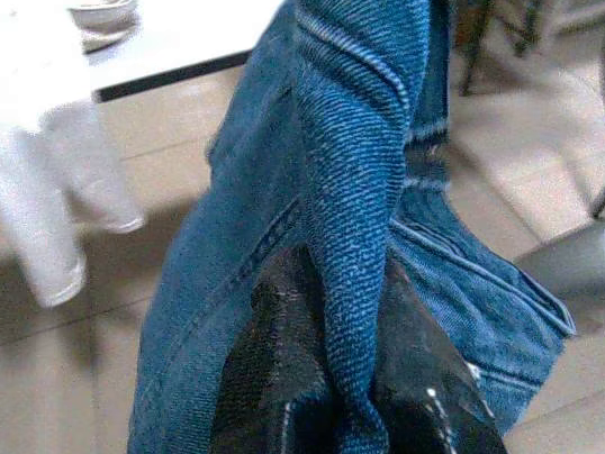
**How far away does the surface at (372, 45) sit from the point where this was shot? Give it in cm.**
Maybe 7.0 centimeters.

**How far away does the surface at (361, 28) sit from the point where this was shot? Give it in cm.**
Maybe 7.0 centimeters.

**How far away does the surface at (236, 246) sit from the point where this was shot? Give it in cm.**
Maybe 13.3 centimeters.

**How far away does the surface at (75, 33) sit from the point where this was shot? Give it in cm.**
Maybe 43.9 centimeters.

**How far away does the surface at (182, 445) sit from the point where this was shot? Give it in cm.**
Maybe 10.6 centimeters.

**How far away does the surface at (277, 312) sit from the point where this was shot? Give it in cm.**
Maybe 6.4 centimeters.

